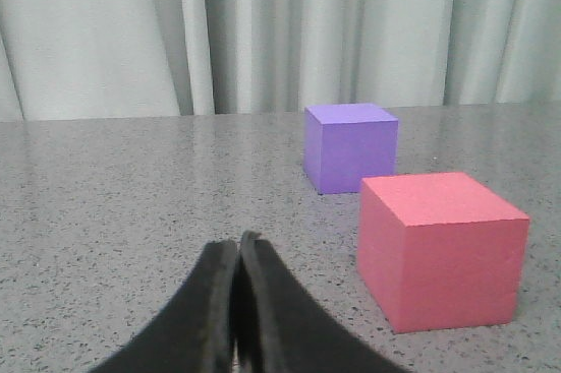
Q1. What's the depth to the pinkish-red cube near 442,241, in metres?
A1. 0.230 metres.

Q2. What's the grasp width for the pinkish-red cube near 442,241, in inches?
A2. 3.3 inches.

